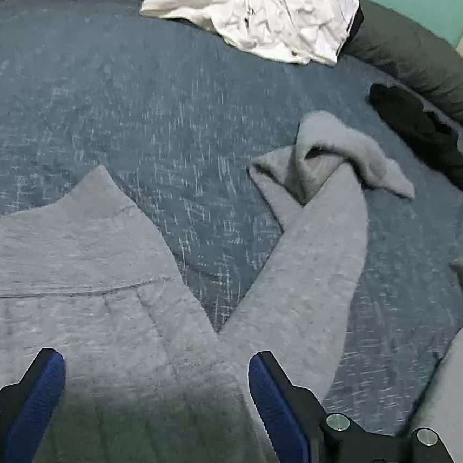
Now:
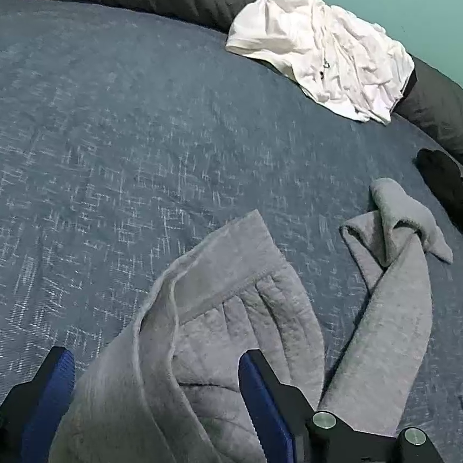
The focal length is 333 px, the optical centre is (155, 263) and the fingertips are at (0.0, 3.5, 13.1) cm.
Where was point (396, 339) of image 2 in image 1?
[304, 285]
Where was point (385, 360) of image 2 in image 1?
[285, 311]
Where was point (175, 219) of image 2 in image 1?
[29, 184]
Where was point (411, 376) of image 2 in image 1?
[332, 333]
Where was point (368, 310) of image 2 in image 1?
[271, 254]
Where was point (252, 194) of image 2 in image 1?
[128, 146]
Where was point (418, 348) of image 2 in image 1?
[340, 292]
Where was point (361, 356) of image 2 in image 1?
[246, 310]
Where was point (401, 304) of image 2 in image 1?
[315, 243]
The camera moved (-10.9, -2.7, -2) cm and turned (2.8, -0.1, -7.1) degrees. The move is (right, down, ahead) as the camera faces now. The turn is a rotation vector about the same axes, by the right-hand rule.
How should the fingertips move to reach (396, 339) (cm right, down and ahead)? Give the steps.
In image 1: (304, 285)
Lens distortion: too large to triangulate
Depth by eye ≈ 22.6 cm
Right of the camera ≈ 20.7 cm
Down from the camera ≈ 6.5 cm
Offset = (right, down, depth) - fingertips = (20.7, 6.5, 22.6) - (0.0, 3.5, 13.1) = (20.7, 3.0, 9.5) cm
Between the fingers? no
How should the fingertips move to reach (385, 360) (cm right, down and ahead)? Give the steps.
In image 1: (285, 311)
Lens distortion: too large to triangulate
Depth by eye ≈ 21.7 cm
Right of the camera ≈ 18.9 cm
Down from the camera ≈ 7.9 cm
Offset = (right, down, depth) - fingertips = (18.9, 7.9, 21.7) - (0.0, 3.5, 13.1) = (18.9, 4.4, 8.6) cm
Between the fingers? no
